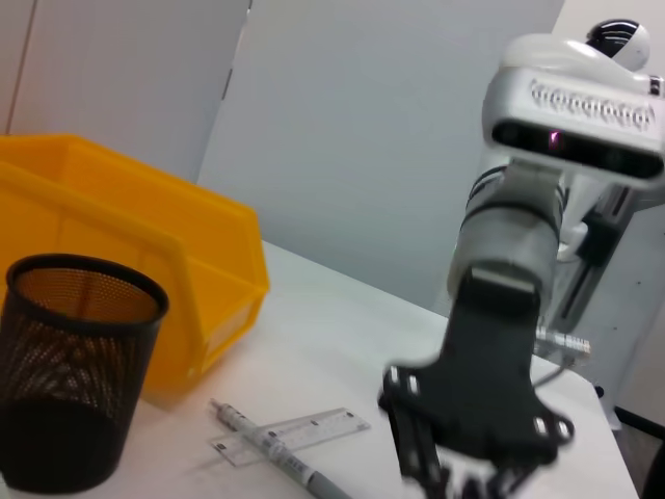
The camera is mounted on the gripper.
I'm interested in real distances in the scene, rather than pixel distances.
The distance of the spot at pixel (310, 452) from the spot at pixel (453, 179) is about twenty-two inches.
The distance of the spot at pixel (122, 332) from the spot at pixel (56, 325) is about one inch.
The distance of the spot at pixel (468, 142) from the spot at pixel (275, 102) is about eleven inches.
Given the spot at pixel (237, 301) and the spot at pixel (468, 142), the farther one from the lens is the spot at pixel (468, 142).
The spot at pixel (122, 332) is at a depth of twelve inches.
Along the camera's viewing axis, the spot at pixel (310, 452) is eighteen inches out.
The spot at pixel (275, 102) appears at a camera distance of thirty-five inches.
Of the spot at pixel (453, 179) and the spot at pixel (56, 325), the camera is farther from the spot at pixel (453, 179).
